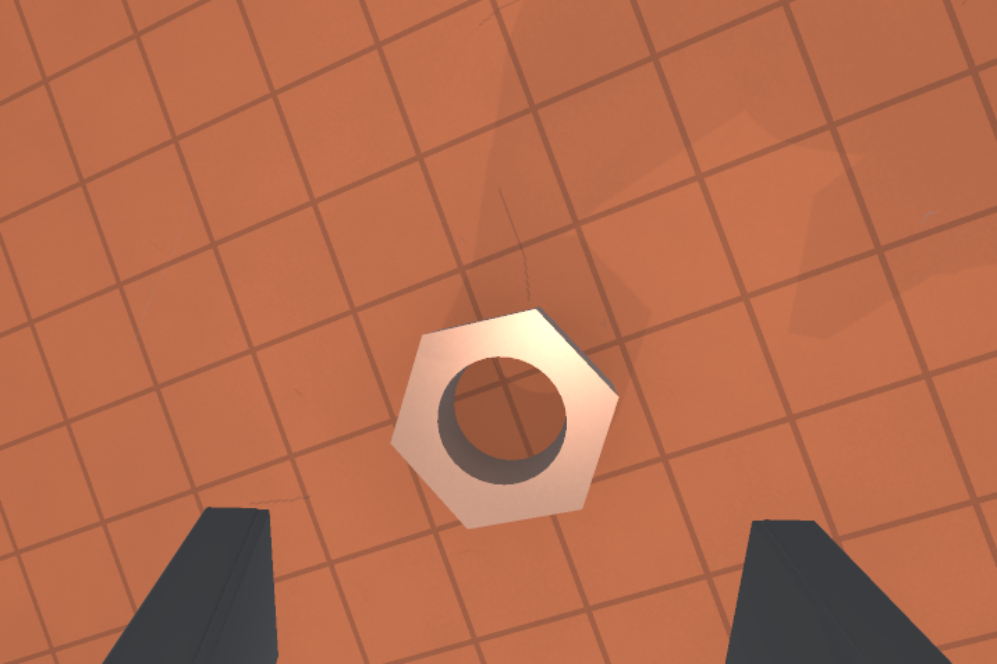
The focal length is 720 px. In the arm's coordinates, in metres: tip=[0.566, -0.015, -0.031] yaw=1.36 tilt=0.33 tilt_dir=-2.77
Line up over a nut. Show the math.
Nut: pixel (485, 475)
Going straight down, the gripper lands at: (526, 494)
Error right in the picture ≈ -0.009 m
Error up in the picture ≈ 0.002 m
Picture right, in the arm's axes = (cos(yaw), sin(yaw)) = (cos(1.36), sin(1.36)) = (0.209, 0.978)
Picture up, in the arm's axes = (-sin(yaw), cos(yaw)) = (-0.978, 0.209)
Move = error right × picture right + error up × picture up = -0.009 × (0.209, 0.978) + 0.002 × (-0.978, 0.209) = (-0.004, -0.008) m
New position = tip + move = (0.566, -0.015) + (-0.004, -0.008) = (0.562, -0.023) m
Distance to move = √((-0.004)² + (-0.008)²) = 0.009 m
Lined up already (within 0.02 m)? 0.009 < 0.02, so yes
